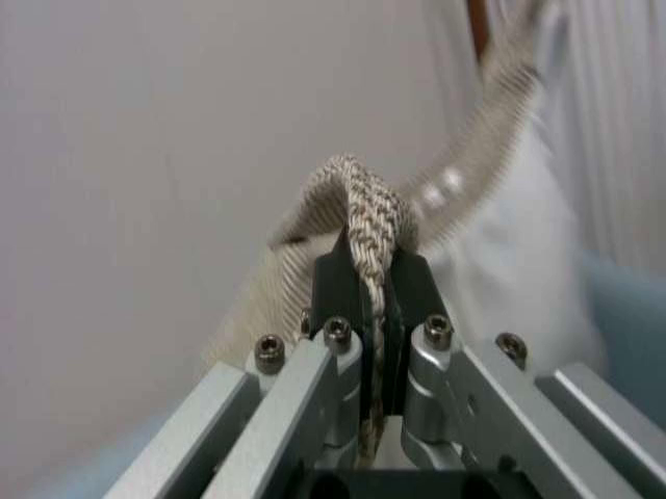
[request] Check whether the surface at x=261, y=228 lies at a greater depth than the surface at x=79, y=22.
A: Yes
B: No
[reply] A: Yes
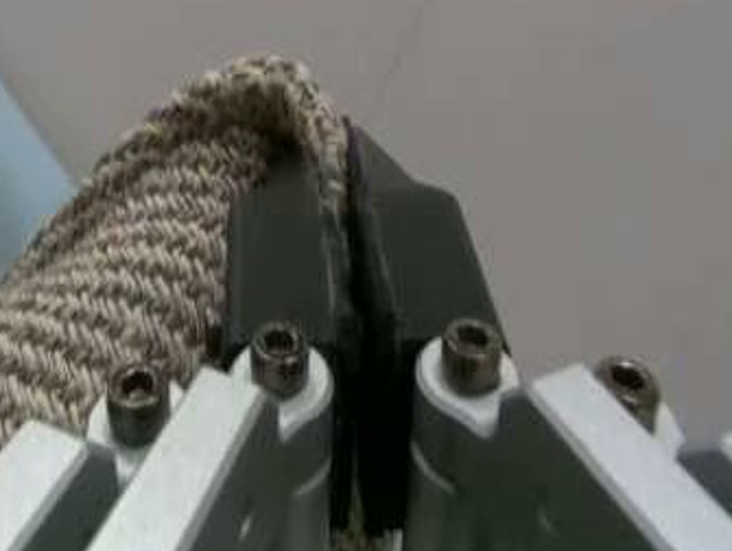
[request] Check whether the surface at x=619, y=3 lies at a greater depth than the surface at x=291, y=283.
A: Yes
B: No
[reply] A: Yes
